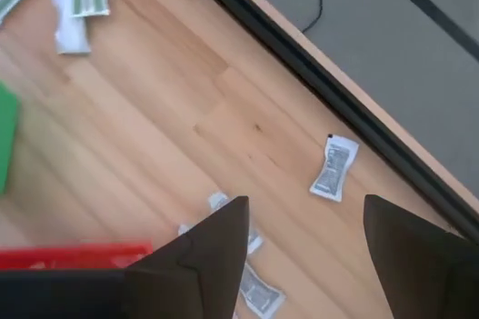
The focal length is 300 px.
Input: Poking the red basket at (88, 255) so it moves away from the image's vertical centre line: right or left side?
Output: right
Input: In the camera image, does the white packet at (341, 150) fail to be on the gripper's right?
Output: no
